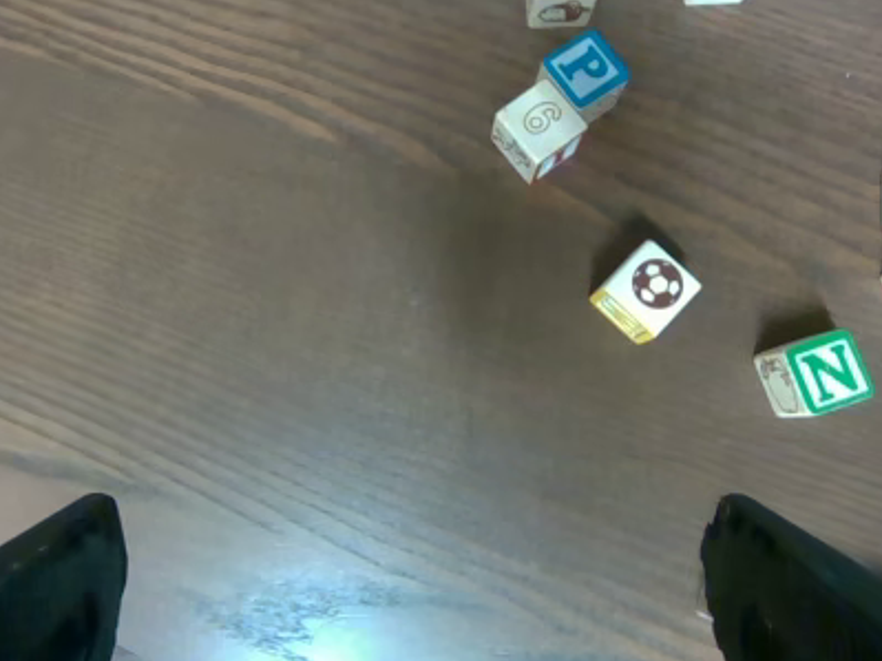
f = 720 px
If you removed whichever of the green-lettered cube at (812, 372) or the blue-lettered cube at (586, 71) is further right in the image, which would remain?
A. the green-lettered cube B. the blue-lettered cube
Answer:
B.
Suppose the green-lettered cube at (812, 372) is to be moved into the blue-lettered cube at (586, 71)'s column of the photo. Is the needed shift toward the left?
A. yes B. no
Answer:
A.
